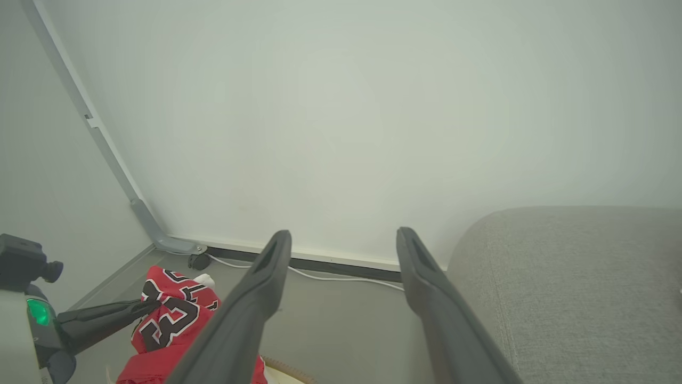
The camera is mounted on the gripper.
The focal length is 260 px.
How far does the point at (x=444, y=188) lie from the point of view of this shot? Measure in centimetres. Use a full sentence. The point at (x=444, y=188) has a depth from the camera of 55.3 cm.
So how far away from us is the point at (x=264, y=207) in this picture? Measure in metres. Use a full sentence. The point at (x=264, y=207) has a depth from the camera of 0.743 m.
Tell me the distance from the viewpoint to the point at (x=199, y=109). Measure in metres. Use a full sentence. In camera coordinates, the point at (x=199, y=109) has a depth of 0.627 m.
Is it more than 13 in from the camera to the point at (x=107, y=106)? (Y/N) Y
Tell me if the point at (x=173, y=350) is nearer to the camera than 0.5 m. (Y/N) Y
